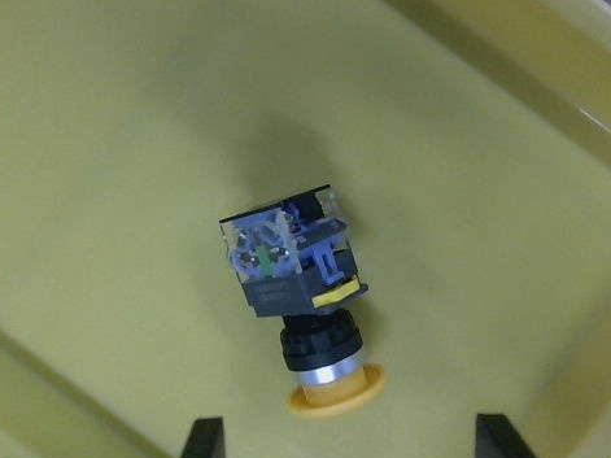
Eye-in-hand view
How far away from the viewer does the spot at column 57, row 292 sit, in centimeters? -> Looks like 24.3 centimeters.
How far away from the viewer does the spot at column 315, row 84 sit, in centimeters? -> Looks like 24.0 centimeters.
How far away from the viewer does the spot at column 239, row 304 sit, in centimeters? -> Looks like 24.2 centimeters.
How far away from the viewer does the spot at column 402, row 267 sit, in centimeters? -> Looks like 24.1 centimeters.
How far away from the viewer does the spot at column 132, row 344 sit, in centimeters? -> Looks like 24.3 centimeters.
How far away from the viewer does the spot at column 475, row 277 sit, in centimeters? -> Looks like 24.1 centimeters.
